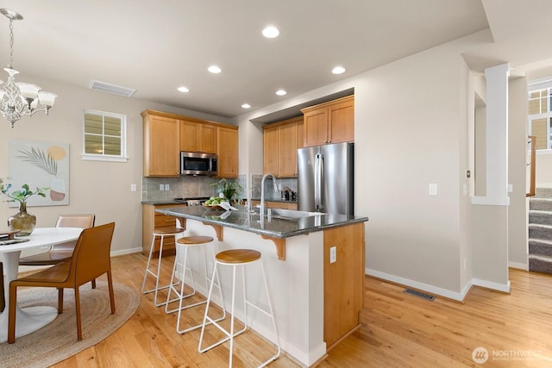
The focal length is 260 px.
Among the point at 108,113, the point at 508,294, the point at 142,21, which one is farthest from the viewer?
the point at 108,113

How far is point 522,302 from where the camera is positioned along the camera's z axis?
8.59 feet

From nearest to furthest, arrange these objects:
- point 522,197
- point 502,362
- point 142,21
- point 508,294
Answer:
point 502,362 → point 142,21 → point 508,294 → point 522,197

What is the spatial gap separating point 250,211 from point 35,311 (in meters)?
2.20

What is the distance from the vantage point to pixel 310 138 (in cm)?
425

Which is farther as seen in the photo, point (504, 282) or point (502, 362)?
point (504, 282)

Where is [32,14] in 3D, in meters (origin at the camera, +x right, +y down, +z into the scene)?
(-2.12, -1.48, 2.26)

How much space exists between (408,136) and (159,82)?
11.5ft

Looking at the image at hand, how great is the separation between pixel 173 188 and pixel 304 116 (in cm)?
287

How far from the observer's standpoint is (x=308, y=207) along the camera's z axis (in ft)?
13.1

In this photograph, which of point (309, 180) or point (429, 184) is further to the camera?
point (309, 180)

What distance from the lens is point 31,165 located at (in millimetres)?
3641

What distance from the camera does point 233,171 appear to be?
5723 millimetres

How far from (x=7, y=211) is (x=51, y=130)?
1.24 m

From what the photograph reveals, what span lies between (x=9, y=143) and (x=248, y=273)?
3829 mm

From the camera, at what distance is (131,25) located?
2.44m

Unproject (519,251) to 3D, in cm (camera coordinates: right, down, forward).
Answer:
(345, 95, 368)

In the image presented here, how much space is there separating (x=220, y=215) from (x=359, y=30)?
2244mm

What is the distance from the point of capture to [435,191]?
9.36 feet

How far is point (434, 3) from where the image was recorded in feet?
7.06

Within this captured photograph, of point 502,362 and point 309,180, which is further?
point 309,180

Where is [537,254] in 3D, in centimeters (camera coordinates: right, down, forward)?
(360, 97, 358)

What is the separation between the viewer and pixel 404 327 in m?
2.18
